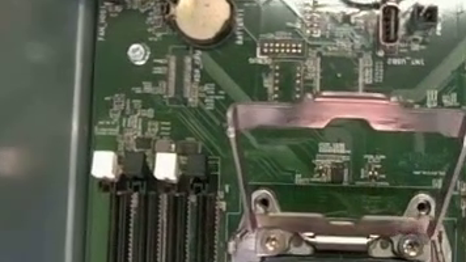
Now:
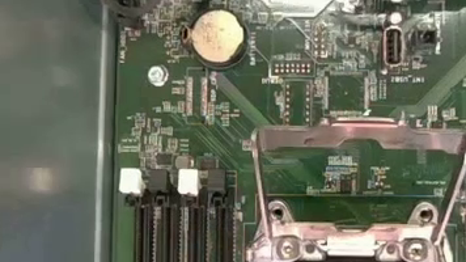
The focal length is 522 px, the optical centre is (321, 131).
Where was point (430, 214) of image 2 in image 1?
[427, 206]
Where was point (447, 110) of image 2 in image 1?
[447, 95]
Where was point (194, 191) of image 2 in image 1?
[172, 177]
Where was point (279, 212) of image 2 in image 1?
[265, 202]
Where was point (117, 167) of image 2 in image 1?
[92, 150]
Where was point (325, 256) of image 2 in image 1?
[313, 249]
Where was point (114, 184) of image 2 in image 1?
[89, 168]
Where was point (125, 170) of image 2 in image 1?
[98, 153]
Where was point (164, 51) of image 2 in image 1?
[145, 28]
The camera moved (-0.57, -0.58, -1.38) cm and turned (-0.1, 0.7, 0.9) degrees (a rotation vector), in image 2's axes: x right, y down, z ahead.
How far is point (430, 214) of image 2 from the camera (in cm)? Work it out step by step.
Match in image 1: (427, 206)
Lens distortion: small
With the camera's turn undone = (427, 206) rotated by (0.1, -0.7, -0.9) degrees = (422, 203)
Disparity in y = 203 - 214 = -11 px
Pixels from centre = 203 - 131 = 72 px
Depth = (focal length · move down - pixels from centre · move ahead) / disparity = (522 · (-0.58) - 72 · (-1.38)) / (-11) = (-302.76 - (-99.36)) / (-11) = -203.4 / (-11) = 18.5 cm
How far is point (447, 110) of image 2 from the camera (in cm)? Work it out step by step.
Match in image 1: (447, 95)
Lens distortion: small
With the camera's turn undone = (447, 95) rotated by (0.1, -0.7, -0.9) degrees = (440, 92)
Disparity in y = 92 - 110 = -18 px
Pixels from centre = 92 - 131 = -39 px
Depth = (focal length · move down - pixels from centre · move ahead) / disparity = (522 · (-0.58) - (-39) · (-1.38)) / (-18) = (-302.76 - 53.82) / (-18) = -356.58 / (-18) = 19.8 cm
